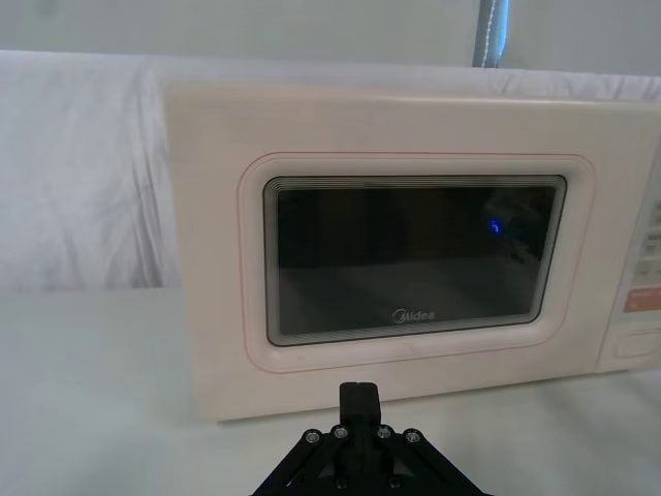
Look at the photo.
[request] I want to know how far the spot at (483, 408) is from the camera.
1. 48.7 cm
2. 34.6 cm
[reply] 2
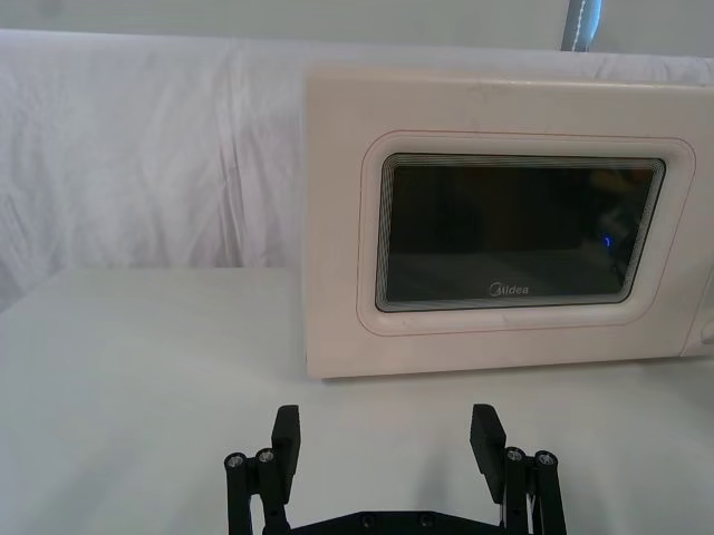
[request] I want to know how far the spot at (286, 211) is from the camera.
1. 68.3 cm
2. 37.9 cm
[reply] 1
